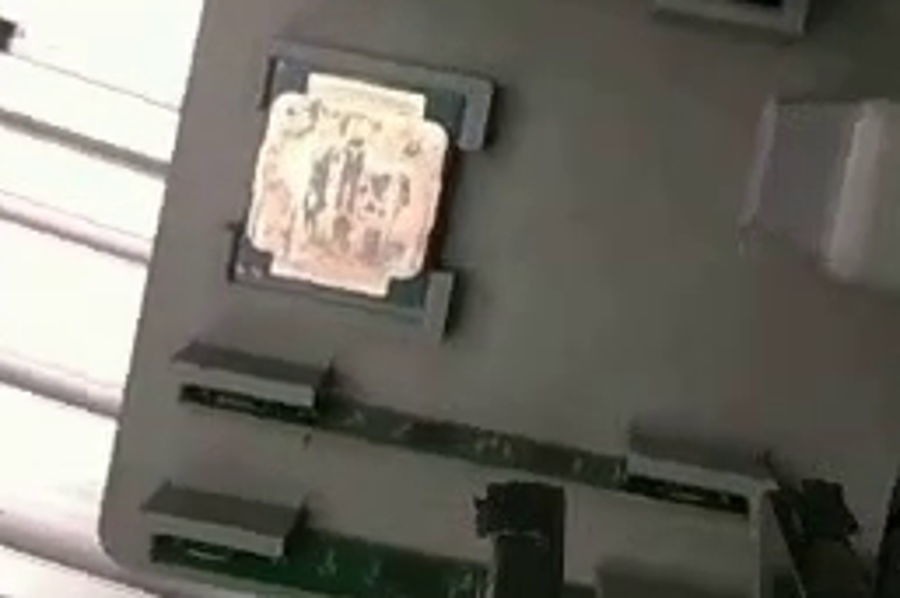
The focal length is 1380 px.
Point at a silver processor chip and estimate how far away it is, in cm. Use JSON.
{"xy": [348, 197], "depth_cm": 32.7}
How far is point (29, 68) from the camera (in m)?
0.347
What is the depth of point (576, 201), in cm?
34.2
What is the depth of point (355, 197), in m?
0.327
